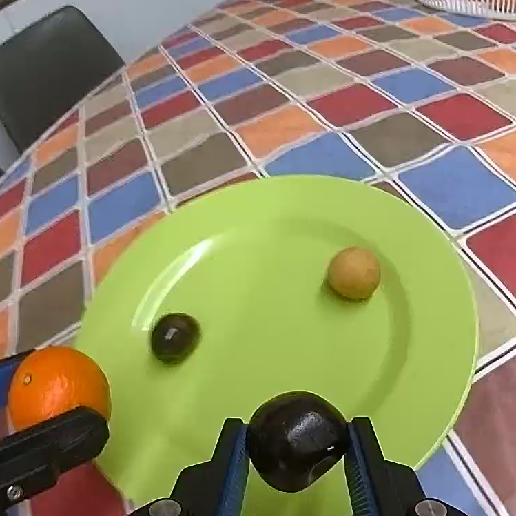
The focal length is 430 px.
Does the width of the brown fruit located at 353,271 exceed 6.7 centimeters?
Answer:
no
